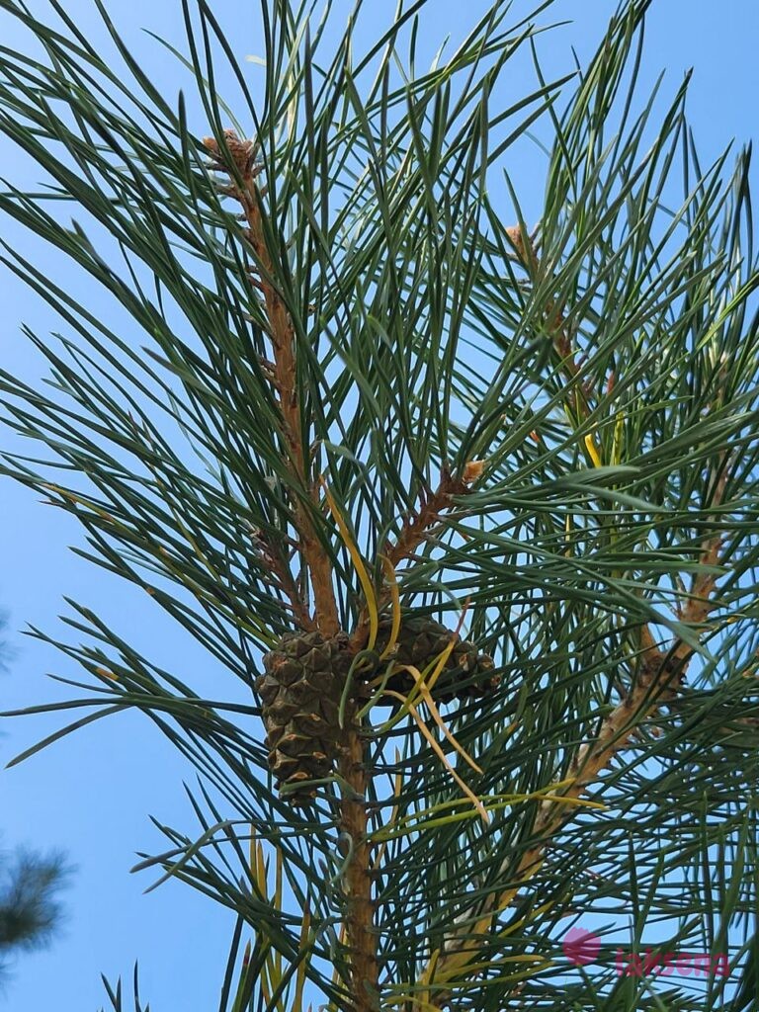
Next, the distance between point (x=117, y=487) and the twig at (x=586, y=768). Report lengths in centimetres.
18.8
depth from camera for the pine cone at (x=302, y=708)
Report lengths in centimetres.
55.4
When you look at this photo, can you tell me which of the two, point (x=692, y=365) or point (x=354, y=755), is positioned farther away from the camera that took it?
point (x=692, y=365)
